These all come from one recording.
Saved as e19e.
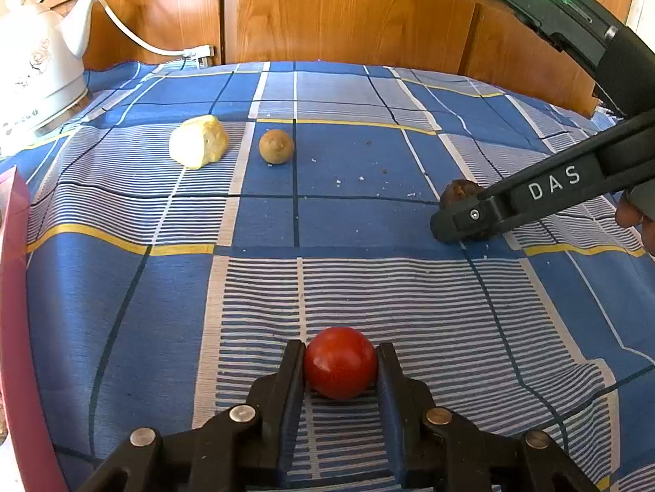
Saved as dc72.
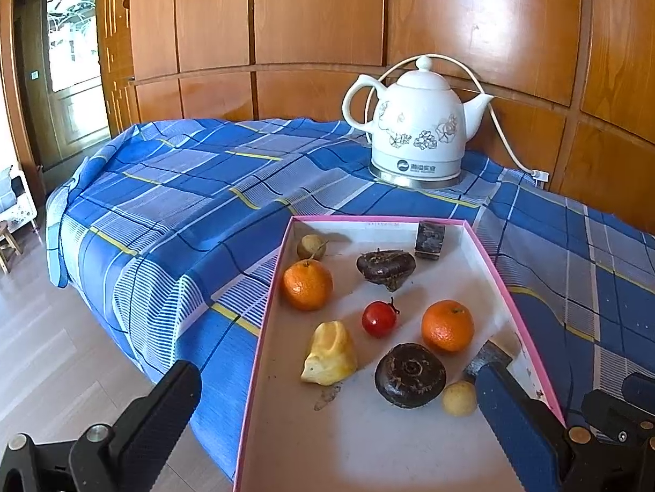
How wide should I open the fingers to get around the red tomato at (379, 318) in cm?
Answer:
roughly 2.7 cm
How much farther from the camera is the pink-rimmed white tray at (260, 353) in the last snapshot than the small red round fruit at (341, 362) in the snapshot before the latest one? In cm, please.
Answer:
9.8 cm
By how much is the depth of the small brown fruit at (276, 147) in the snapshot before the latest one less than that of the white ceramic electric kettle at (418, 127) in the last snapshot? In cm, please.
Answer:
21.6 cm
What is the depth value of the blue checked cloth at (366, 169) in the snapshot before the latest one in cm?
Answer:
roughly 22.3 cm
